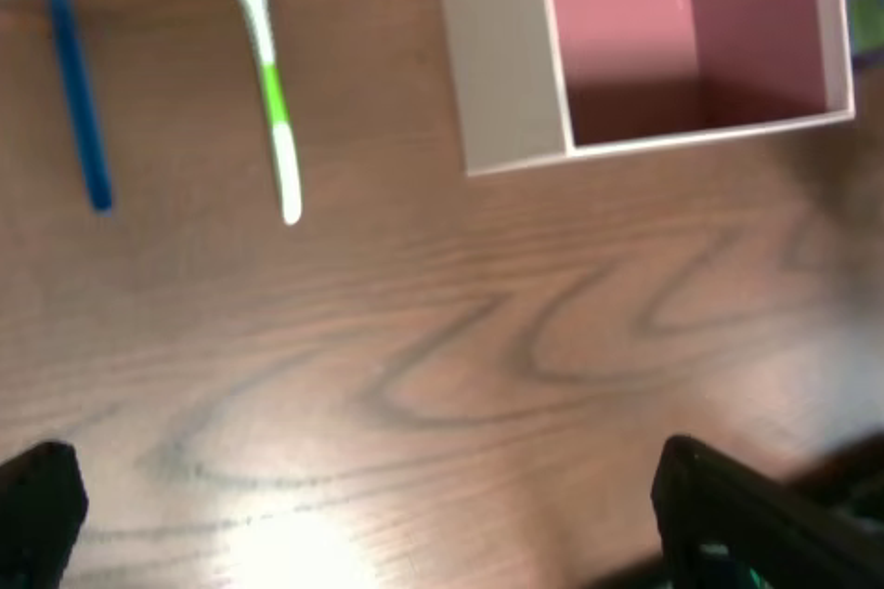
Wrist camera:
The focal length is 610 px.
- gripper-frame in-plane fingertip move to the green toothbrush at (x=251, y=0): left by 2.1 inches and up by 2.1 inches
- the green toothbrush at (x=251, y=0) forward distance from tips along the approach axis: 10.3 inches
